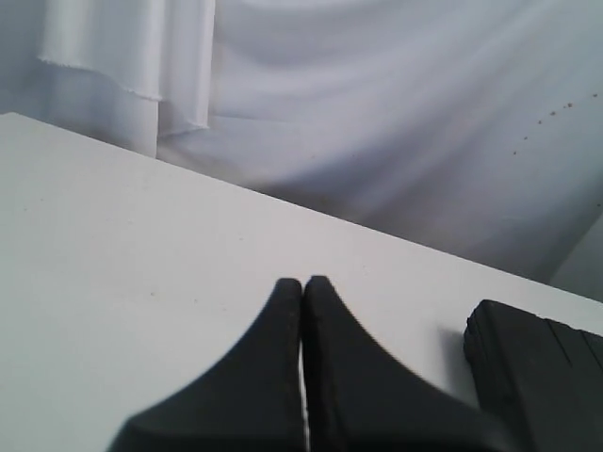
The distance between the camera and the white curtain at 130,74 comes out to 0.793m.
